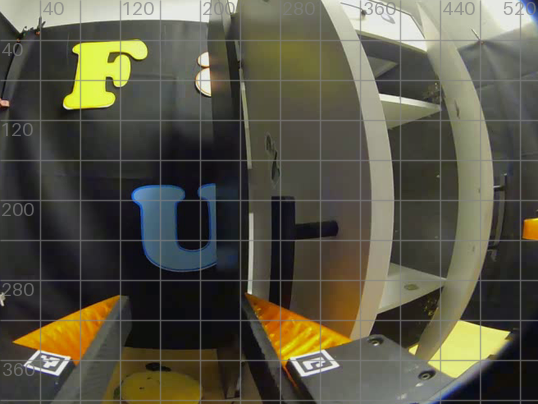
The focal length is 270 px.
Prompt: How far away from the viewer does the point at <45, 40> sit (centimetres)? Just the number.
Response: 50.4

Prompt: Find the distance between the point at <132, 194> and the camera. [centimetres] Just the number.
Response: 71.0

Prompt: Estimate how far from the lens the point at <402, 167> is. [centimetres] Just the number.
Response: 70.5

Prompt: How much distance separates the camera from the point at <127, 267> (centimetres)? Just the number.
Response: 71.0

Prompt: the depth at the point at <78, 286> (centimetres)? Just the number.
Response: 62.3

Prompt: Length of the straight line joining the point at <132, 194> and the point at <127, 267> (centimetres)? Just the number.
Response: 26.7

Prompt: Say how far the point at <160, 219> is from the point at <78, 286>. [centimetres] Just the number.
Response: 37.6

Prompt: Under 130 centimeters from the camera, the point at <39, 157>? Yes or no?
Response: Yes

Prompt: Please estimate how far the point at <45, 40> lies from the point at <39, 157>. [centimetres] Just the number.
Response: 53.6

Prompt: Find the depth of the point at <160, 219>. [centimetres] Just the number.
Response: 75.3

